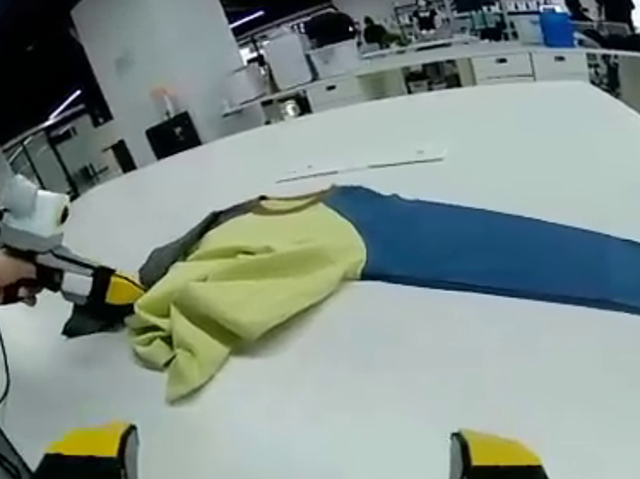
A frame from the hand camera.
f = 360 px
Does the garment near (x=252, y=279) or the strip near (x=358, y=166) sit farther from the camera?
Answer:
strip
Which lies at the greater depth: the surface at (x=175, y=136) or the surface at (x=391, y=4)?
Answer:
surface at (x=391, y=4)
How far from the camera would you say the surface at (x=361, y=178) is? (in m) Digits only.
Answer:
0.528
Estimate the distance that separates the surface at (x=175, y=136) and the surface at (x=361, y=178). (in m) Digits only.
Answer:
2.511
Q: distance between the garment near (x=252, y=279) and the strip near (x=358, y=166)? (in m) Digits only.
Answer:
0.325
When you look at this photo, can you tell me which of the two, the surface at (x=187, y=473) or the surface at (x=136, y=331), is positioned farther away from the camera that took it?
Answer:
surface at (x=136, y=331)
How far is the surface at (x=531, y=419) from where the picture was taken? (in m) Digits only.
Answer:
0.148
how far away is the surface at (x=211, y=450) from the camera in this shot
(in m) Digits only.
Answer:
0.193
